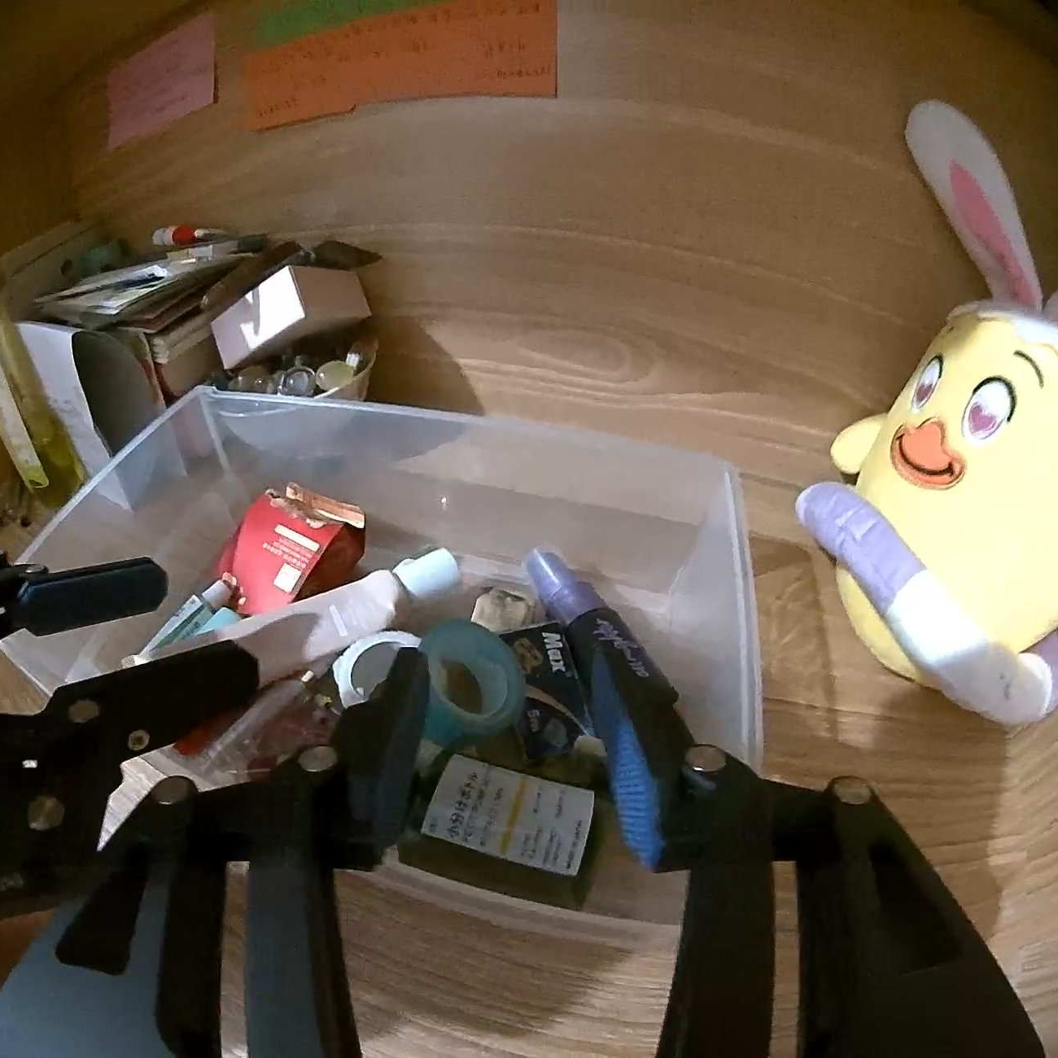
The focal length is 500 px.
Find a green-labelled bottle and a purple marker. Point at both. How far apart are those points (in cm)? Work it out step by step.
Green-labelled bottle: pixel (518, 821), depth: about 11.6 cm
Purple marker: pixel (582, 609), depth: about 18.7 cm
Difference across the image: about 5.3 cm
Depth difference = 18.7 - 11.6 = 7.1 cm
Total distance = sqrt(difference across the image^2 + depth difference^2) = sqrt(5.3^2 + 7.1^2) = 8.9 cm
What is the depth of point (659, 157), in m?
0.187
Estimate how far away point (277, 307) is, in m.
0.232
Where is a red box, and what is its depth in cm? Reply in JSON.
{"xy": [289, 555], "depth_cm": 20.2}
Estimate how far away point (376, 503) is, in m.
0.235
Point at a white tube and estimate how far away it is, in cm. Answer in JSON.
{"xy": [354, 609], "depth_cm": 18.1}
